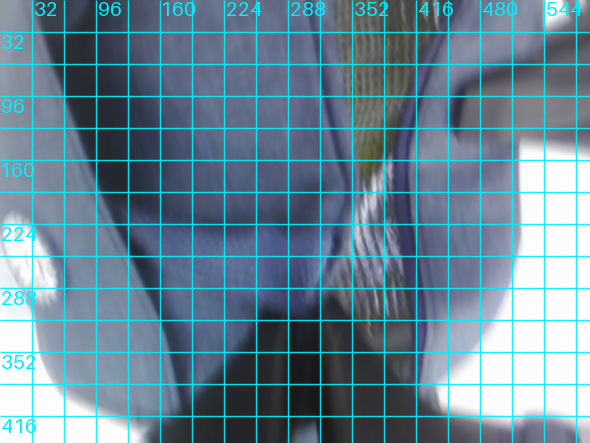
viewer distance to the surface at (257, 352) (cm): 8.8
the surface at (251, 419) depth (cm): 6.7
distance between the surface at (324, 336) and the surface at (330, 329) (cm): 0.2
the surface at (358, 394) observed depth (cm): 7.4
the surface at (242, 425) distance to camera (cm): 6.5
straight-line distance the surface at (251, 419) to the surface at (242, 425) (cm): 0.2
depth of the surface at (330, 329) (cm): 9.5
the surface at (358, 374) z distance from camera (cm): 8.0
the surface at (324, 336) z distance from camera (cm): 9.4
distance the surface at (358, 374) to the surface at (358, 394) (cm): 0.7
